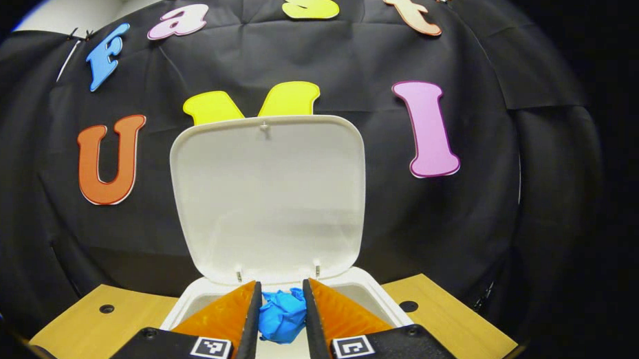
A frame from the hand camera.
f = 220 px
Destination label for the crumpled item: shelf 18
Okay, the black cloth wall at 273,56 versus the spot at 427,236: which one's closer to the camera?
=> black cloth wall at 273,56
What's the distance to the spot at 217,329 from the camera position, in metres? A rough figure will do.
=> 0.07
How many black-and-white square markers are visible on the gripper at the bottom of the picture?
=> There are two square markers visible on the gripper.
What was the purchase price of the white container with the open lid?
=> The photo cannot show this.
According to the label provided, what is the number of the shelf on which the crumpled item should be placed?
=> The label states that the item should be placed on shelf 18.
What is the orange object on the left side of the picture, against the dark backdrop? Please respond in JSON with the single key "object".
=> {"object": "letter U"}
